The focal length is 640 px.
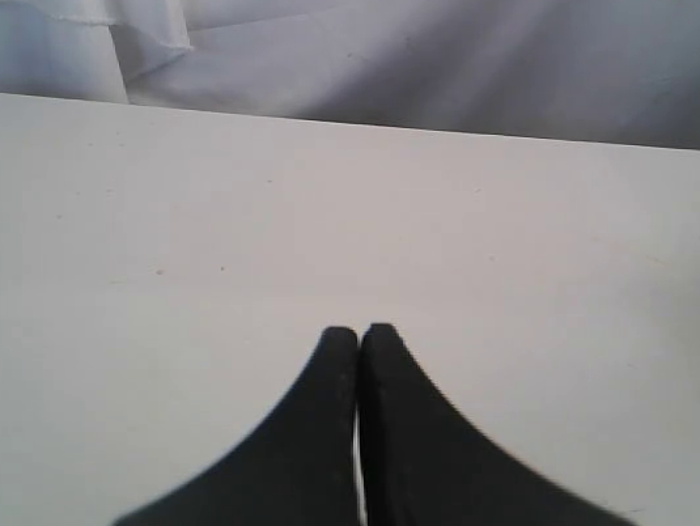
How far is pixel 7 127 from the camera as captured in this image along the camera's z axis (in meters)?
0.646

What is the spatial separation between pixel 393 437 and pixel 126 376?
33.1 centimetres

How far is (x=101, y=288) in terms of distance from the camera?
17.45 inches

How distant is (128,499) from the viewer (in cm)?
31.6

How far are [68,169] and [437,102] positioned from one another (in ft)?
1.618

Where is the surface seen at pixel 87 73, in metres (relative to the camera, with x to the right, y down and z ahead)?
(-0.332, -0.239, 0.808)

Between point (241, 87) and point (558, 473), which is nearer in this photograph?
point (558, 473)

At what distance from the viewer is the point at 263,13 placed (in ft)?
2.705

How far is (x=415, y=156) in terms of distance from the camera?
2.084 feet

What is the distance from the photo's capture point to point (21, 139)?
0.628 m

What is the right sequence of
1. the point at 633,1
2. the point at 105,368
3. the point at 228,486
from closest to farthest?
the point at 228,486 < the point at 105,368 < the point at 633,1

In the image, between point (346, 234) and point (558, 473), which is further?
point (346, 234)

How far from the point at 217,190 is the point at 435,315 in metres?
0.236

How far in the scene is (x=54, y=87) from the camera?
830 mm

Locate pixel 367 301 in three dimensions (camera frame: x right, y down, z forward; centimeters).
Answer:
(1.2, 2.6, 44.4)

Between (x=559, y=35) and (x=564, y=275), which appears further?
(x=559, y=35)

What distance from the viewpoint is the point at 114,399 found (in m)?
0.365

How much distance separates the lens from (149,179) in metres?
0.571

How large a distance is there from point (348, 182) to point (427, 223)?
0.303ft

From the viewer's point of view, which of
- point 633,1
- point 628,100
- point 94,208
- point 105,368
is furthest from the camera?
point 628,100

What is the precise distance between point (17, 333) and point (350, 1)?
58.5 cm

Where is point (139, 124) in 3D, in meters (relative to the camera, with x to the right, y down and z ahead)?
(-0.220, -0.144, 0.669)

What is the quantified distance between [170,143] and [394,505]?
0.614 m
